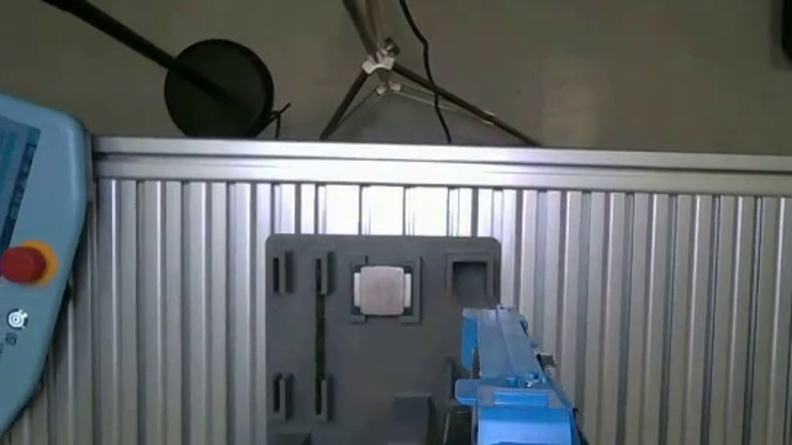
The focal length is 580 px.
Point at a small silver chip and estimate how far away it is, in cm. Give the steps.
Pixel: (382, 289)
Edge pixels: (353, 291), (412, 291)
Span in the image = 412 − 353 = 59 px
Real span ≈ 5.0 cm
Distance = focal length × real span / span in the image = 580 × 5.0 / 59 = 49.2 cm
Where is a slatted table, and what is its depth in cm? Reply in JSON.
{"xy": [721, 304], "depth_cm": 53.0}
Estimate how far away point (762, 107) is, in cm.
133.0
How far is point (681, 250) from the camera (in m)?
0.53
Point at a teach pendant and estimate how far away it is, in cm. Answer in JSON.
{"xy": [21, 289], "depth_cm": 46.8}
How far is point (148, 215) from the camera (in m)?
0.51
